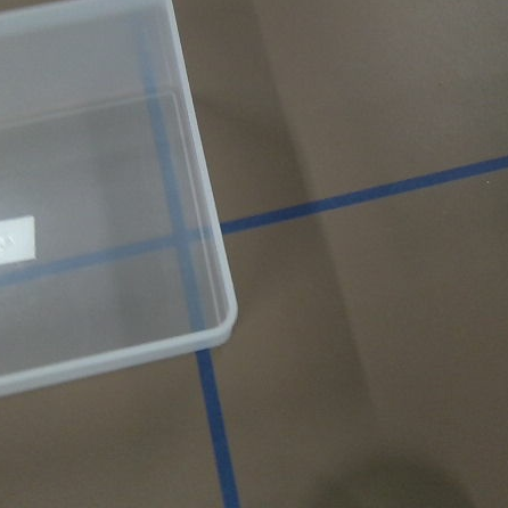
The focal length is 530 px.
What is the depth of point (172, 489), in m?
0.34
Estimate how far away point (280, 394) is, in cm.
35.9
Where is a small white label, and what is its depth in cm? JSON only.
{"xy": [7, 240], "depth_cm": 39.3}
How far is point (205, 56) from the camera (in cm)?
45.0
